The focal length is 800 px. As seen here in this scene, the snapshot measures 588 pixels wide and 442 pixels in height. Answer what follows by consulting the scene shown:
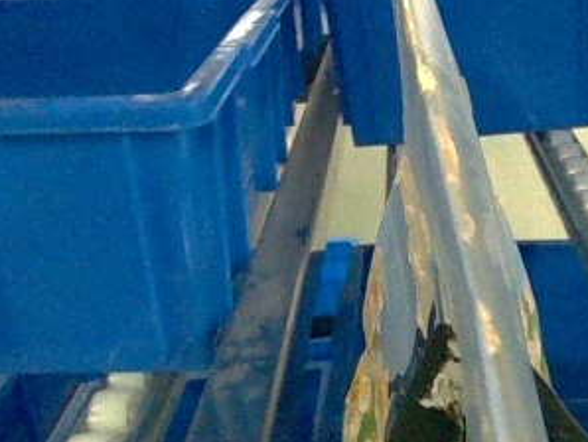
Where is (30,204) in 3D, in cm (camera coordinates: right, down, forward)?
(-14.5, -1.0, 46.7)

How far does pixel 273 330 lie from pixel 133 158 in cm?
12.4

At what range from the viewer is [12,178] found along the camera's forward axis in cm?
45.9

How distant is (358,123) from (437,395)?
2.327 ft

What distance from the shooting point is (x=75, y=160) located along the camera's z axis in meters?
0.449

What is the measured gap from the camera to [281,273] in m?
0.520

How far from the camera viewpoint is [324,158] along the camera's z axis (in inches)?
28.51

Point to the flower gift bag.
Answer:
[441,220]

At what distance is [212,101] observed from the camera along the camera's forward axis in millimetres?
429

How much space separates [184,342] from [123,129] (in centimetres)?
14.0

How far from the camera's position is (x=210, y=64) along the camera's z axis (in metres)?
0.465

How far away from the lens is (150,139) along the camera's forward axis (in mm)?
439

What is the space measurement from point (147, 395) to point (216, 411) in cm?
5.5

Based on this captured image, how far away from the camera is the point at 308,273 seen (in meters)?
0.527

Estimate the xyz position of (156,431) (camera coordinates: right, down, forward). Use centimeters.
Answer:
(-7.3, 11.4, 45.1)

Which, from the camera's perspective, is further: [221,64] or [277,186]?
[277,186]
